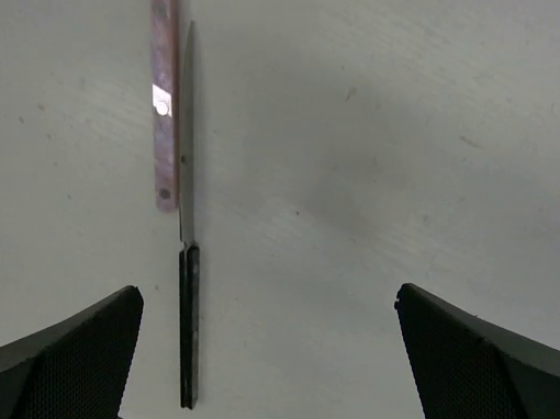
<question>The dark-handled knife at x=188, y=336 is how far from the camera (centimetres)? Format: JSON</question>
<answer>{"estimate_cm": 26.4}</answer>
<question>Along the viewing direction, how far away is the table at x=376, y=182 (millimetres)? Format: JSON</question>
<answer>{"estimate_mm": 228}</answer>
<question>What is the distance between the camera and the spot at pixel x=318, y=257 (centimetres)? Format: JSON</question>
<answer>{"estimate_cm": 24.5}</answer>
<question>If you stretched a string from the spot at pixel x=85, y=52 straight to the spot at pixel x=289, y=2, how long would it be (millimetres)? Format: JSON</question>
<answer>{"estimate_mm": 110}</answer>
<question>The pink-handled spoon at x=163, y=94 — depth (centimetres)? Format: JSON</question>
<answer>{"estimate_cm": 22.4}</answer>
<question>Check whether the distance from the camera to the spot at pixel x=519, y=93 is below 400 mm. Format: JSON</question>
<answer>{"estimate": true}</answer>
